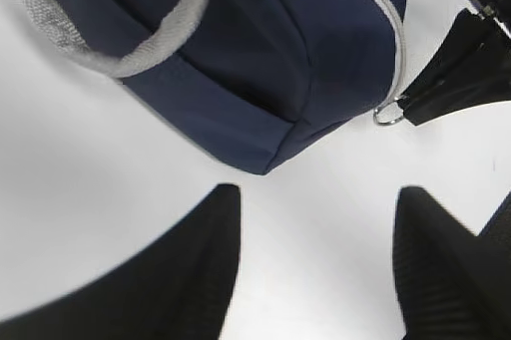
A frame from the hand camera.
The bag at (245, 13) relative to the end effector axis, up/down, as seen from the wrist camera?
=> 41 mm up.
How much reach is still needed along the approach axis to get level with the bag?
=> 94 mm.
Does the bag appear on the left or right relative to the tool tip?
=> Left.
